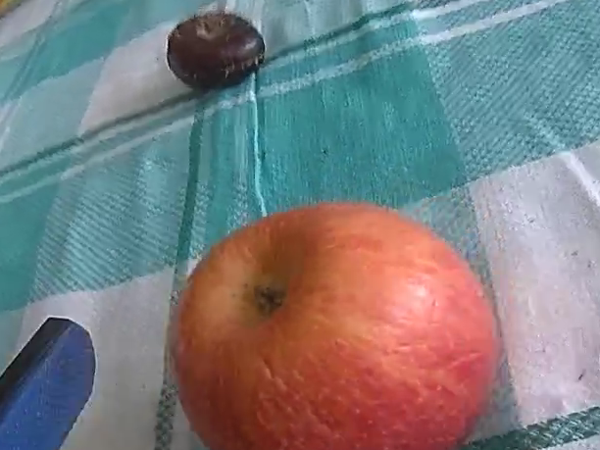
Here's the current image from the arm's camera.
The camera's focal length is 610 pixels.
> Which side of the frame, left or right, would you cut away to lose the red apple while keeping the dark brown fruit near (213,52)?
Right
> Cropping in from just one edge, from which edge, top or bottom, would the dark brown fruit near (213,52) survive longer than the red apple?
Bottom
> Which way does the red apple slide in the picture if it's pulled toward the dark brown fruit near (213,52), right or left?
Left
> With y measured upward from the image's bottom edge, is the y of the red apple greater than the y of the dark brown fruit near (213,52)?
No
